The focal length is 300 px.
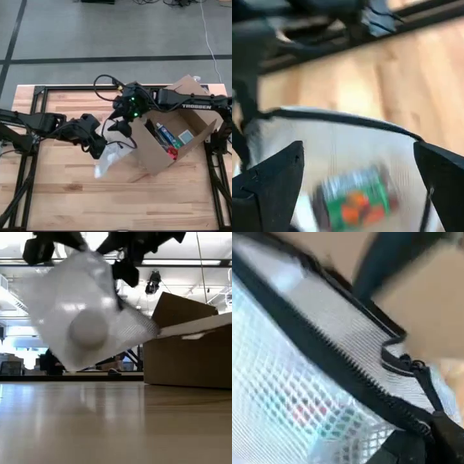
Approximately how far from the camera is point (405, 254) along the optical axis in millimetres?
89

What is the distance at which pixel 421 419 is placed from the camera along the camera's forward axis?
0.093 meters

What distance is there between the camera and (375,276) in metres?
0.089

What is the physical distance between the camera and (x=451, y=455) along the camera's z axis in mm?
68

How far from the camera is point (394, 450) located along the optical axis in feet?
0.230

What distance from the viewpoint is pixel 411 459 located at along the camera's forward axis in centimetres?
6.5
